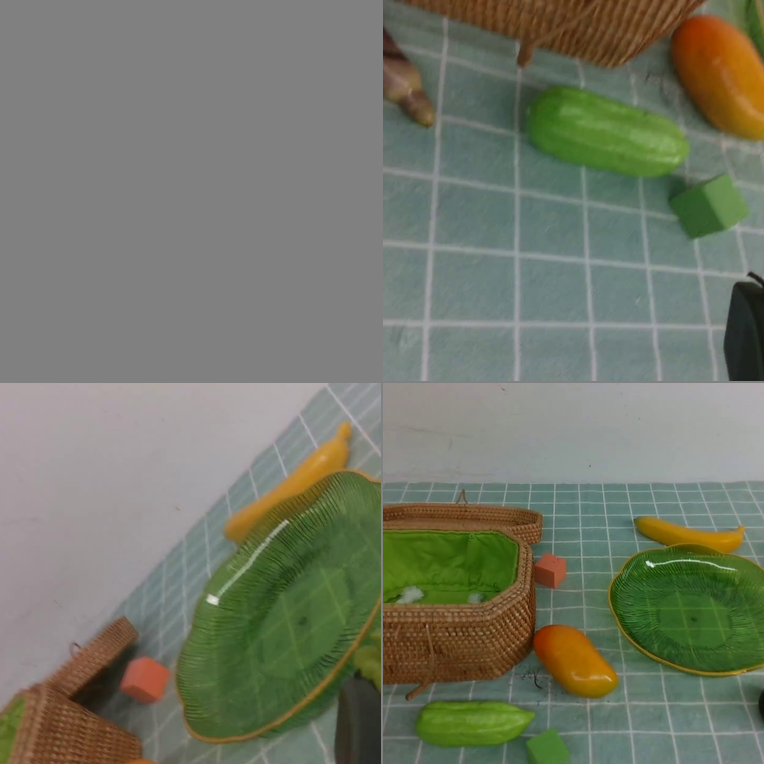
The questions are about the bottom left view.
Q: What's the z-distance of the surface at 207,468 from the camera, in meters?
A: 0.801
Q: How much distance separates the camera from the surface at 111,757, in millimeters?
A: 522
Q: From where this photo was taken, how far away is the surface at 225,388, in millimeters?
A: 742
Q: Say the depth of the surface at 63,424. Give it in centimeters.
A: 76.1
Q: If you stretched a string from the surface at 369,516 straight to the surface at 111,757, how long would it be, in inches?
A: 12.6
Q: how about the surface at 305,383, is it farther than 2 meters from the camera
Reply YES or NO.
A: NO
